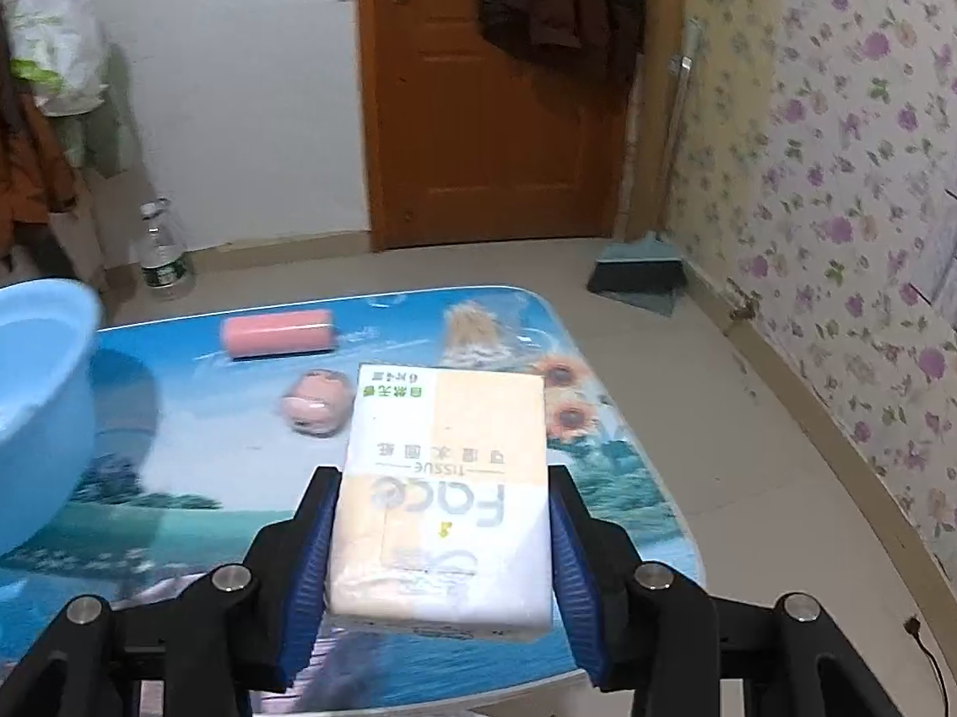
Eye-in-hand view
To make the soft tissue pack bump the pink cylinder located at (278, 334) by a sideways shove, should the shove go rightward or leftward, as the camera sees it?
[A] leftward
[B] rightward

A

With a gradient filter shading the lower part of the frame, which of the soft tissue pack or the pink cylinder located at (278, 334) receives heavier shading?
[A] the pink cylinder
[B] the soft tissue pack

B

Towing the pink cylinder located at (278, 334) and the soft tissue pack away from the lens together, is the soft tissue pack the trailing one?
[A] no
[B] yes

B

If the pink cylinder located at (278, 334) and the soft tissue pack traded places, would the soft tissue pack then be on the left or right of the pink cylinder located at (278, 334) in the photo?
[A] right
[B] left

B

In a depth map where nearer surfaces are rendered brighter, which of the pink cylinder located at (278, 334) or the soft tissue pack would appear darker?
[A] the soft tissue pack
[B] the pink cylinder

B

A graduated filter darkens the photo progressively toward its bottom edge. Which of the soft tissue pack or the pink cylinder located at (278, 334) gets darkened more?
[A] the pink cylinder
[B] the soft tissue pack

B

